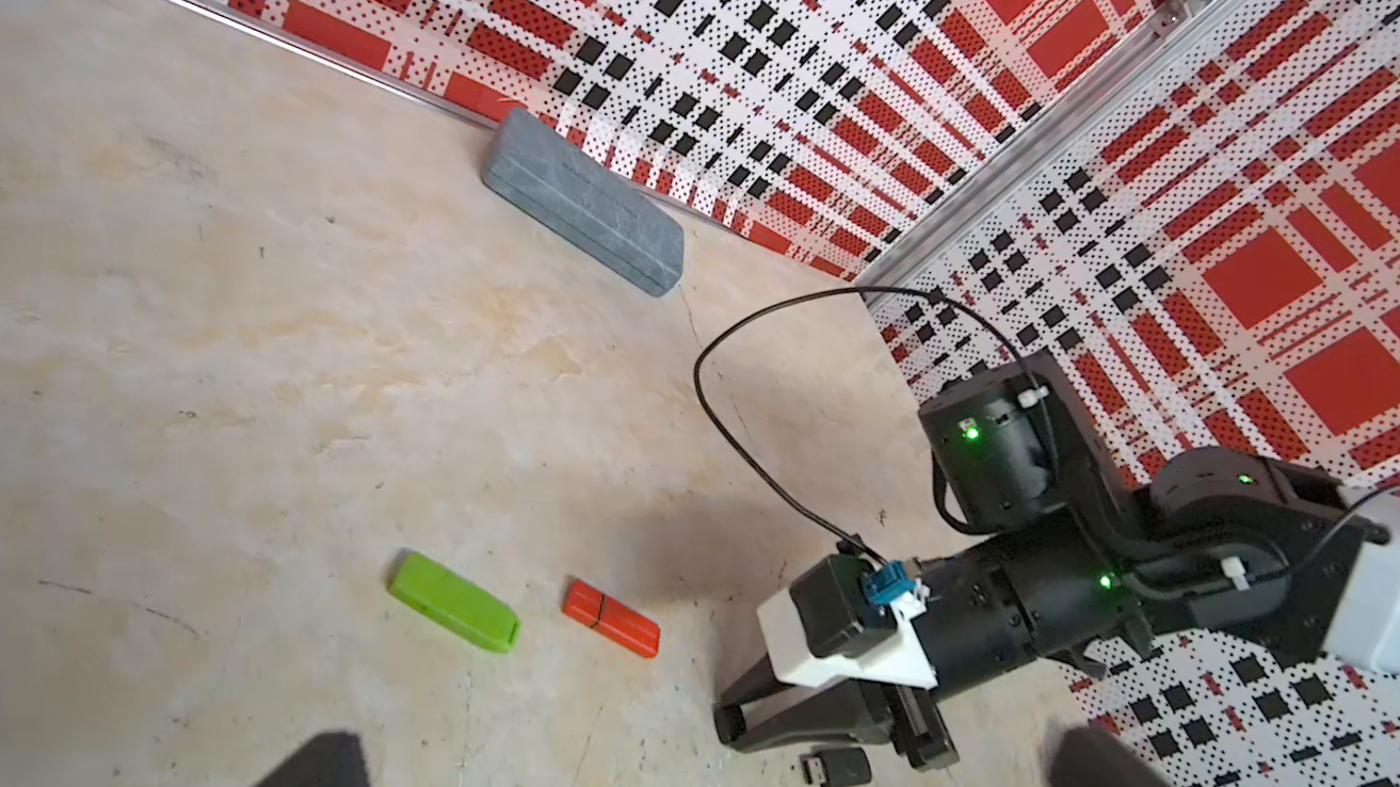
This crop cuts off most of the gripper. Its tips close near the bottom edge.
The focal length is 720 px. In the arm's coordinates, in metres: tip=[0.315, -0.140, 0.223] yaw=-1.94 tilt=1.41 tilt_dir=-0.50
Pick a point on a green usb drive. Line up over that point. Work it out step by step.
Green usb drive: pixel (428, 588)
Spot straight below the gripper: below the image
Error right in the image: about 0.014 m
Error up in the image: about 0.141 m
Image right, in the arm's axes = (cos(yaw), sin(yaw)) = (cos(-1.94), sin(-1.94)) = (-0.361, -0.933)
Image up, in the arm's axes = (-sin(yaw), cos(yaw)) = (0.933, -0.361)
Move = error right * image right + error up * image up = 0.014 * (-0.361, -0.933) + 0.141 * (0.933, -0.361) = (0.126, -0.064) m
New position = tip + move = (0.315, -0.140) + (0.126, -0.064) = (0.441, -0.204) m
Distance to move = sqrt(0.126^2 + (-0.064)^2) = 0.141 m
Lined up before moving (within 0.02 m)? 0.141 >= 0.02, so no
